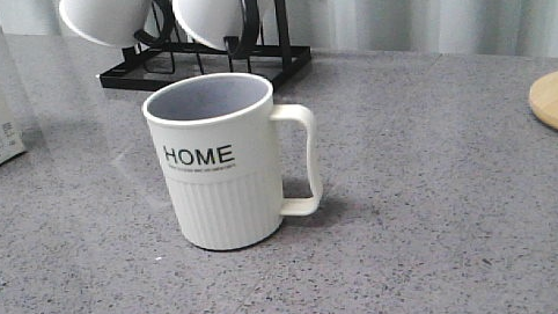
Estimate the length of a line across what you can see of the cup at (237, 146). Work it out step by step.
Physical size ≈ 11.5 cm
Edge pixels: (214, 73), (267, 237)
Size in pixels = √((267 - 214)² + (237 - 73)²) = 172 px
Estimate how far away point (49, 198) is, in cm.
47.6
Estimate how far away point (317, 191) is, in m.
0.385
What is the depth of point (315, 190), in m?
0.385
